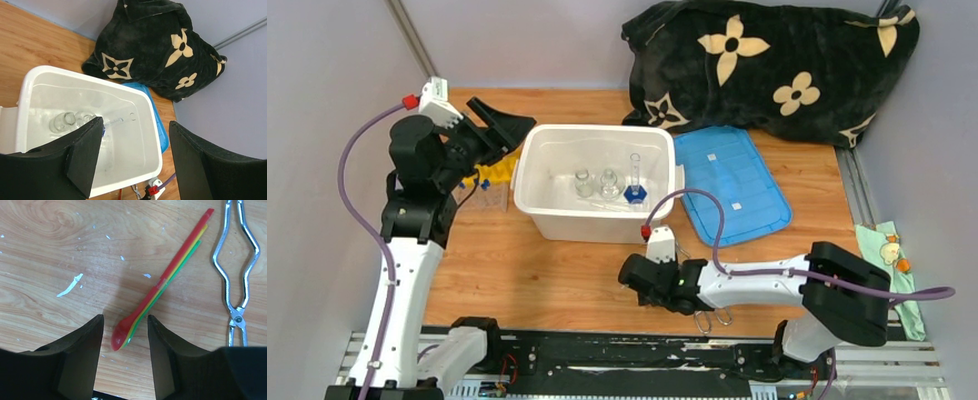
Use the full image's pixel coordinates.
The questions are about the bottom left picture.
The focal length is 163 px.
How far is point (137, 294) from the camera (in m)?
0.146
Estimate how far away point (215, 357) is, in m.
0.038
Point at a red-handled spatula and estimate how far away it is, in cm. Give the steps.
Pixel: (165, 279)
Endpoints: (112, 348), (212, 208)
Size in the image = √((212 - 112)² + (348 - 208)²) = 172 px
True size ≈ 14.7 cm
Depth = focal length · true size / size in the image = 163 · 14.7 / 172 = 13.9 cm
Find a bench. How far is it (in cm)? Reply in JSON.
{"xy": [62, 250], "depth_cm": 14.2}
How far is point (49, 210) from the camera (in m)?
0.134
